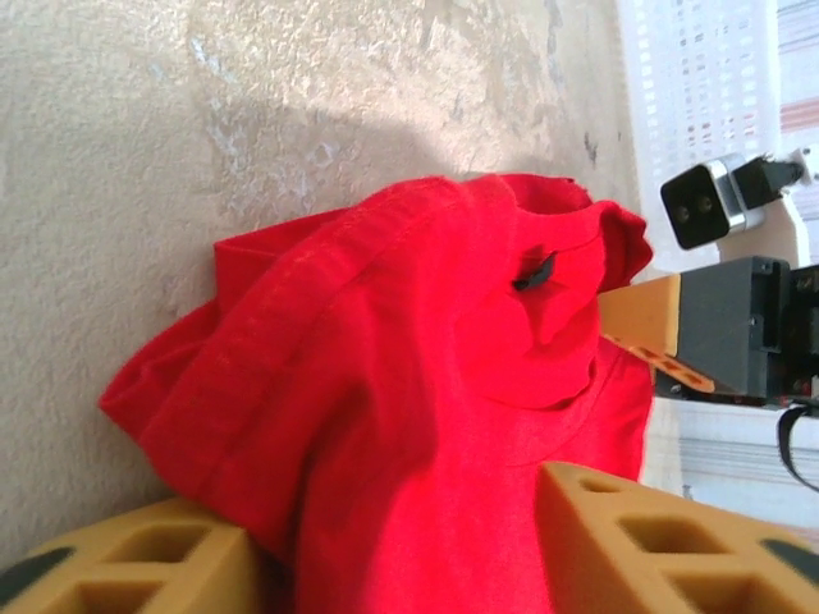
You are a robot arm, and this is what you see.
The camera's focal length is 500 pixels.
How far are the fingers' ends from the t-shirt at (371, 390) (centimetres)? Return JSON.
=> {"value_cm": 2.6}
